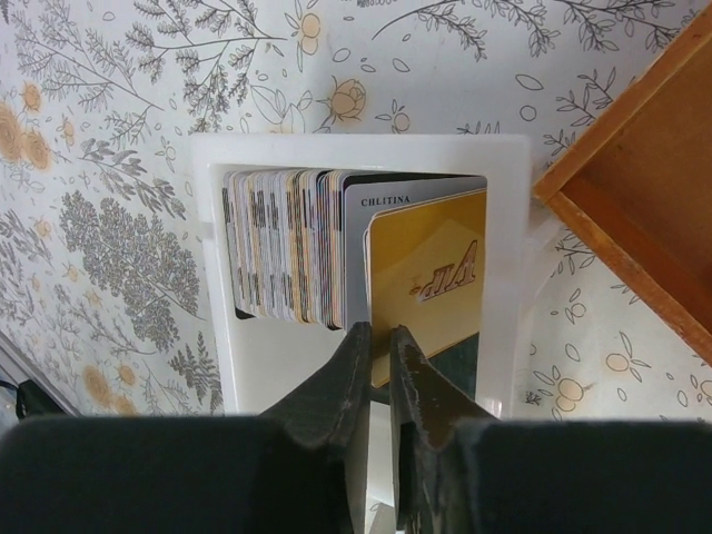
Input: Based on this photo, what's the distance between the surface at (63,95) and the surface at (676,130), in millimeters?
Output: Approximately 366 mm
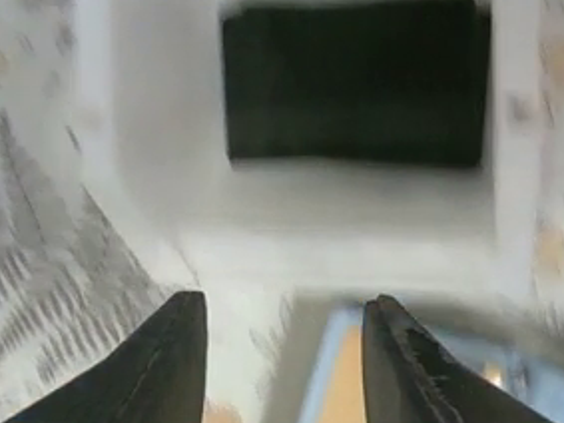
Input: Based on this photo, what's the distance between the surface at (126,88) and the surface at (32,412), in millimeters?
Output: Approximately 155 mm
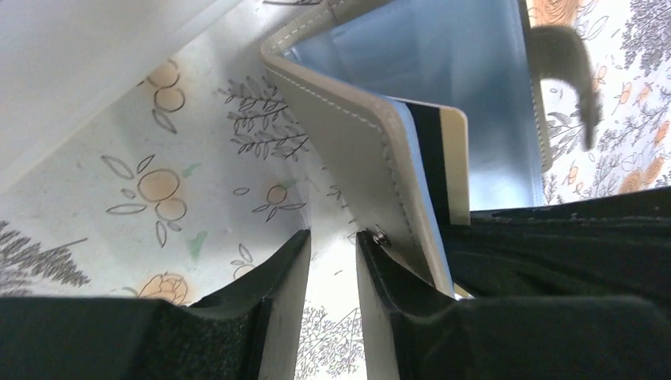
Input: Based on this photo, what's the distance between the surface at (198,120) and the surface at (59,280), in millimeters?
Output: Approximately 69 mm
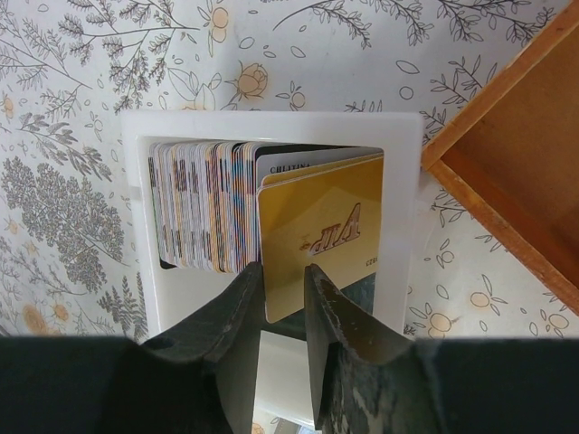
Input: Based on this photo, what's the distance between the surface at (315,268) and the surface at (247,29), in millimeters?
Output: Approximately 142 mm
